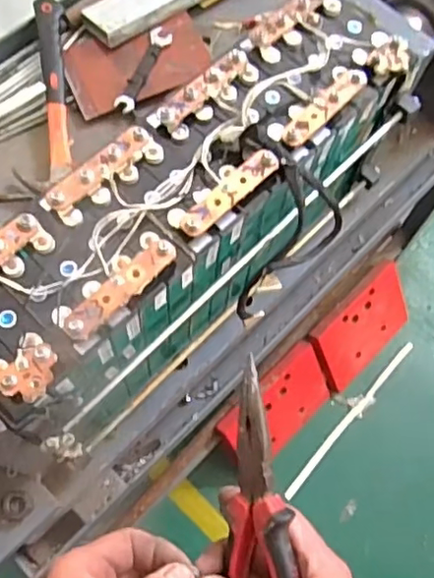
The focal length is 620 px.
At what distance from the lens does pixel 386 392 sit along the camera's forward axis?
1.497 meters

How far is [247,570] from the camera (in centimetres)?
39.9

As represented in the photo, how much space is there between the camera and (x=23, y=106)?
900 millimetres

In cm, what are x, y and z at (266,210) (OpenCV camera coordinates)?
(4.6, -7.4, 58.4)

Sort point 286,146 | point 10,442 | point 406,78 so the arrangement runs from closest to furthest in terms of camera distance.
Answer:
point 10,442 < point 286,146 < point 406,78

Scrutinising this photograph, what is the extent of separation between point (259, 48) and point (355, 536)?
114.7cm

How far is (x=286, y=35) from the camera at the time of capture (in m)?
0.591

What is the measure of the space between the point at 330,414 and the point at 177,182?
40.96 inches

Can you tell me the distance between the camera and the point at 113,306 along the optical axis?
0.473 m

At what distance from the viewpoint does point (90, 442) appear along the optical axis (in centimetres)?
62.1

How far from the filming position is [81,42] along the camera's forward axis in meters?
0.952

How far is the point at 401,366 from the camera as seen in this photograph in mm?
1510

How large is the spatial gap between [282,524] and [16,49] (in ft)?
2.744

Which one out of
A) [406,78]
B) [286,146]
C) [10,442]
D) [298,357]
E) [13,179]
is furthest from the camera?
[298,357]

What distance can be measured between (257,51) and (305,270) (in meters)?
0.301

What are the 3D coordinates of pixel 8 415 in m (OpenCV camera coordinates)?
(-0.154, 0.094, 0.450)

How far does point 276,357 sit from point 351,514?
0.412m

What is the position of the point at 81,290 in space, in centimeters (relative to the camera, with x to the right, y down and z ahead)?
(-10.7, 0.1, 48.5)

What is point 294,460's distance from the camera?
1391 millimetres

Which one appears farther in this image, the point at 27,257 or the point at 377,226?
the point at 377,226

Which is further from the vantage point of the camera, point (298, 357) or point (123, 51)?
point (298, 357)

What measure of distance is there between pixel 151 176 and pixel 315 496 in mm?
1059

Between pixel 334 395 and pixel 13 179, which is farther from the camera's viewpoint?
pixel 334 395
